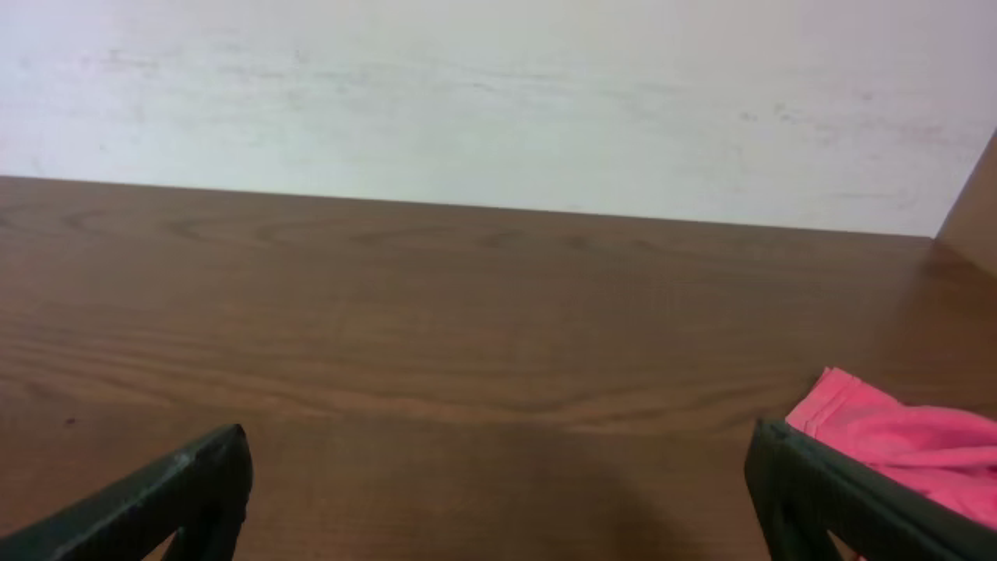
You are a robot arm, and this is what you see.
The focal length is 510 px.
For the next grasp on the garment @ (926,444), shift left or shift right?
A) left
B) right
B
Along the gripper's pointing direction, would the garment @ (926,444) lie beyond a 21 cm advance?
A) No
B) Yes
A
